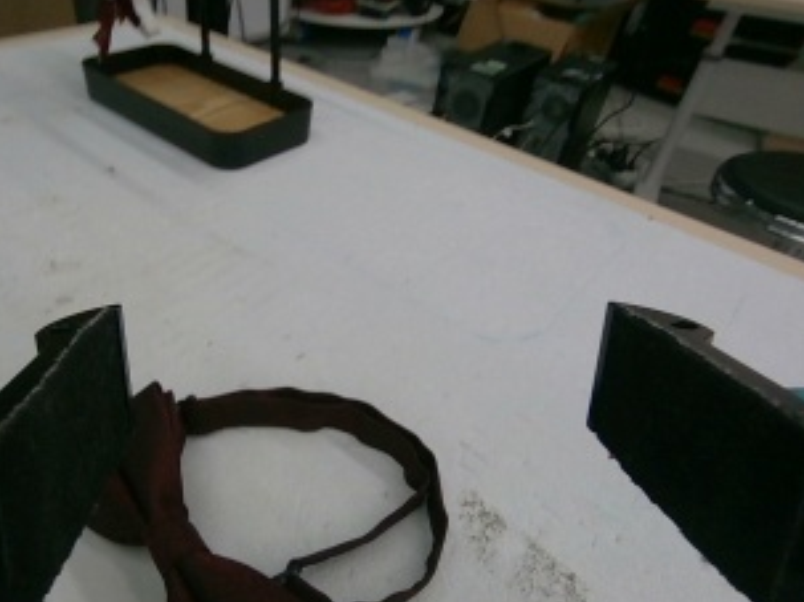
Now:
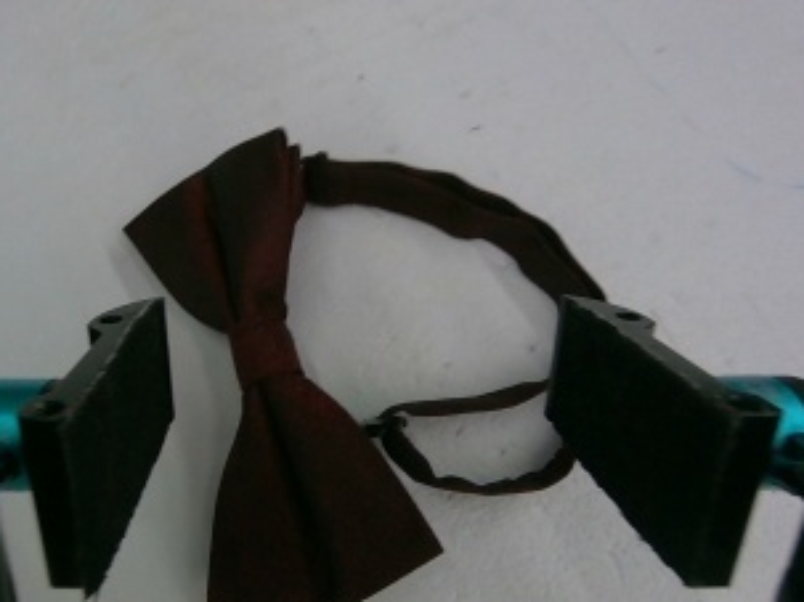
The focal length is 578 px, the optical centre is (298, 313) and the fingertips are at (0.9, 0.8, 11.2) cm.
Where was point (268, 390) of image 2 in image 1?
[184, 567]
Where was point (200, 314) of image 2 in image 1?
[117, 535]
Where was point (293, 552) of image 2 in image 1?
out of view
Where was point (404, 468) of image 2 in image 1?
out of view
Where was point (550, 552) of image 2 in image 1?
out of view
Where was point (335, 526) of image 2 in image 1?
out of view
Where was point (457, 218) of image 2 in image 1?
[303, 417]
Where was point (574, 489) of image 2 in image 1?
[454, 592]
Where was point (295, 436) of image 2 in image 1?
[212, 592]
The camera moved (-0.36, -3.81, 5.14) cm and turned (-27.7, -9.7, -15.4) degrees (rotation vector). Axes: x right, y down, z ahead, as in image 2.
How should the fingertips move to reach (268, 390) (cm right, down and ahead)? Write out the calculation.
In image 1: (184, 567)
Lens distortion: small
With the camera's turn undone = (184, 567) rotated by (27.7, 9.7, 15.4) degrees = (267, 251)
Parallax in y = 251 - 390 = -139 px
Pixels from centre = 251 - 313 = -62 px
Depth = (focal length * move down - pixels from centre * move ahead) / parallax = (578 * (-3.81) - (-62) * 5.14) / (-139) = (-2202.18 - (-318.68)) / (-139) = -1883.5 / (-139) = 13.6 cm
Right of the camera = (x - centre x) * depth / focal length = (268 - 298) * 13.6 / 578 = -0.7 cm
Down from the camera = (y - centre y) * depth / focal length = (390 - 313) * 13.6 / 578 = 1.8 cm
Offset = (right, down, depth) - fingertips = (-0.7, 1.8, 13.6) - (0.9, 0.8, 11.2) = (-1.6, 1.0, 2.4) cm
If I closed now, would that point be between the fingertips? no
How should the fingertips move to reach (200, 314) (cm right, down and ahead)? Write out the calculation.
In image 1: (117, 535)
Lens distortion: small
With the camera's turn undone = (117, 535) rotated by (27.7, 9.7, 15.4) degrees = (215, 207)
Parallax in y = 207 - 314 = -107 px
Pixels from centre = 207 - 313 = -106 px
Depth = (focal length * move down - pixels from centre * move ahead) / parallax = (578 * (-3.81) - (-106) * 5.14) / (-107) = (-2202.18 - (-544.84)) / (-107) = -1657.34 / (-107) = 15.5 cm
Right of the camera = (x - centre x) * depth / focal length = (200 - 298) * 15.5 / 578 = -2.6 cm
Down from the camera = (y - centre y) * depth / focal length = (314 - 313) * 15.5 / 578 = 0.0 cm
Offset = (right, down, depth) - fingertips = (-2.6, 0.0, 15.5) - (0.9, 0.8, 11.2) = (-3.5, -0.8, 4.3) cm
If I closed now, would that point be between the fingertips? no
